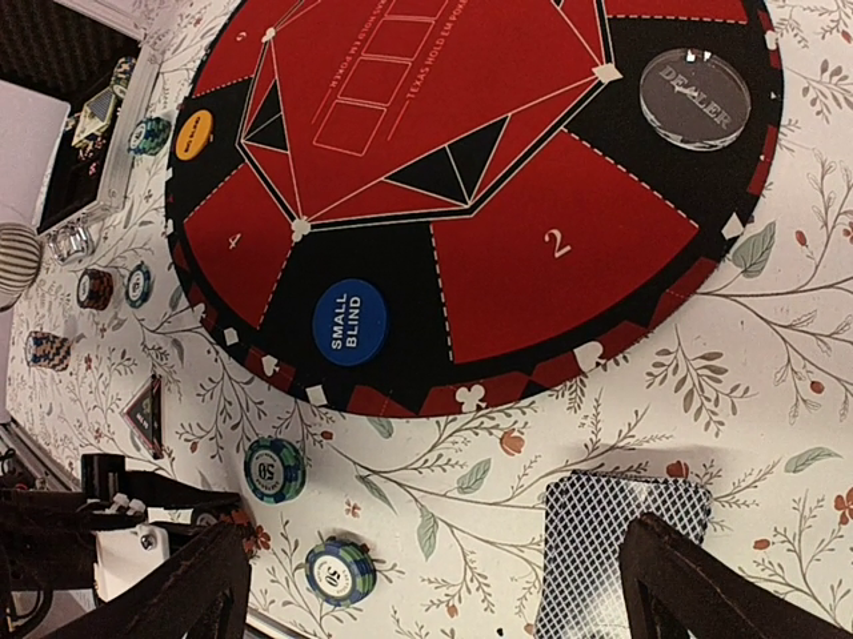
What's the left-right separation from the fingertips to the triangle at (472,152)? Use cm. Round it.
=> 2 centimetres right
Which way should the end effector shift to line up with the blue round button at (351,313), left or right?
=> left
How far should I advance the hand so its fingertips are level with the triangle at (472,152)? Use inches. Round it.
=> roughly 7 inches
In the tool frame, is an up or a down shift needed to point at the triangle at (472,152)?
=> up
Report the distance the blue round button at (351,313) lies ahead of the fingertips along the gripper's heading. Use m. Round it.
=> roughly 0.16 metres
